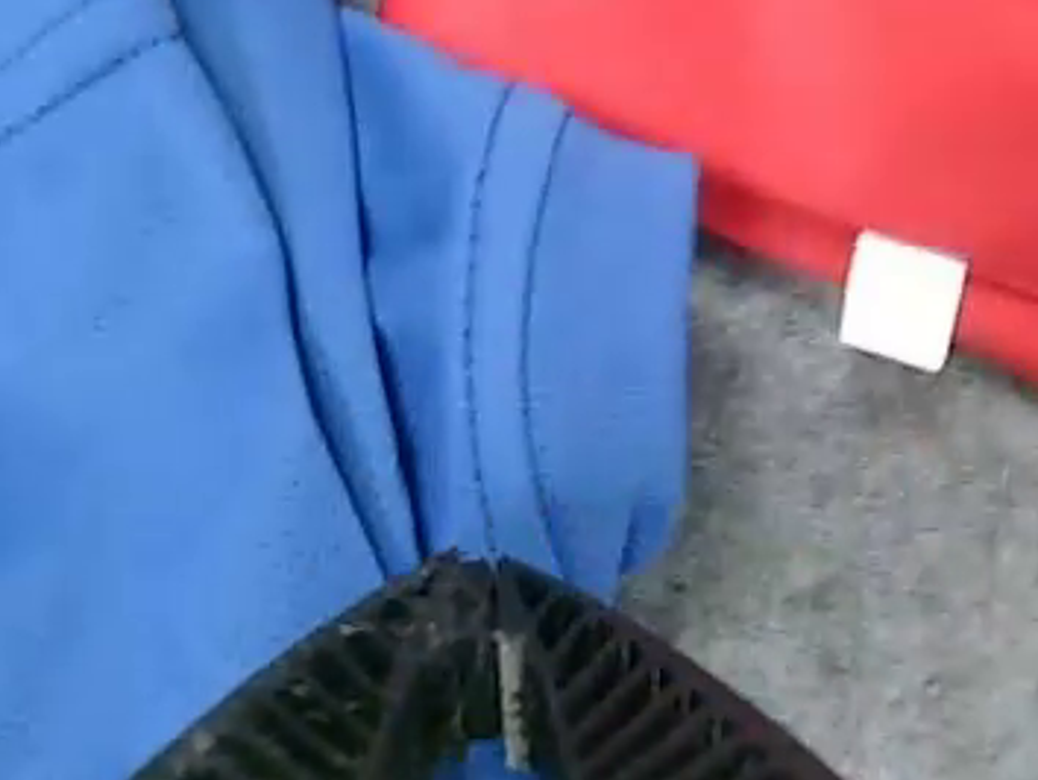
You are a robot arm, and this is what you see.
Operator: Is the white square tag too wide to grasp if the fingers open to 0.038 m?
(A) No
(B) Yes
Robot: (A) No
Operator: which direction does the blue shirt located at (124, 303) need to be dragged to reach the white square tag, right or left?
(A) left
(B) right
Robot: (B) right
